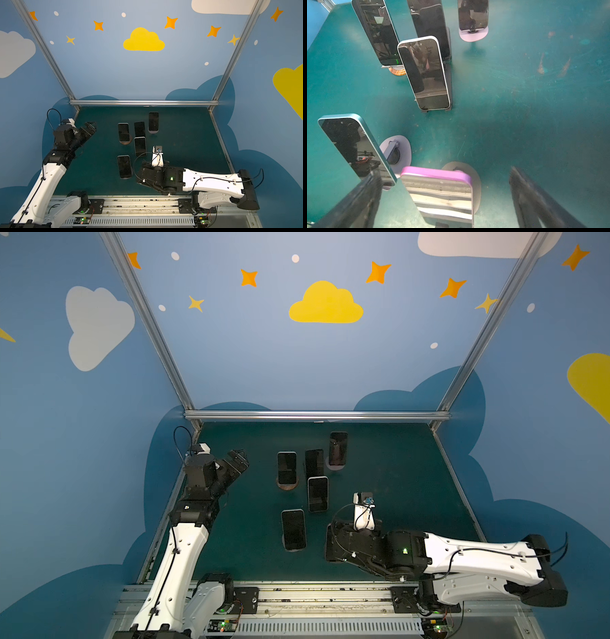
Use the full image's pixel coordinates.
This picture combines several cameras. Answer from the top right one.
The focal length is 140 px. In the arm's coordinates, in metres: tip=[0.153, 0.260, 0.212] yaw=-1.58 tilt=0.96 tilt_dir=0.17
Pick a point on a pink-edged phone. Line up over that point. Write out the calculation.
Pink-edged phone: pixel (441, 195)
Where the gripper would land: (451, 175)
Offset right in the image ≈ -0.018 m
Offset up in the image ≈ -0.018 m
Image right, in the arm's axes = (cos(yaw), sin(yaw)) = (cos(-1.58), sin(-1.58)) = (-0.009, -1.000)
Image up, in the arm's axes = (-sin(yaw), cos(yaw)) = (1.000, -0.009)
Move = offset right * image right + offset up * image up = -0.018 * (-0.009, -1.000) + (-0.018) * (1.000, -0.009) = (-0.018, 0.018) m
Goal = tip + move = (0.153, 0.260) + (-0.018, 0.018) = (0.135, 0.278) m
Length of the move = sqrt((-0.018)^2 + 0.018^2) = 0.025 m
Already lined up (within 0.02 m)? 0.025 >= 0.02, so no
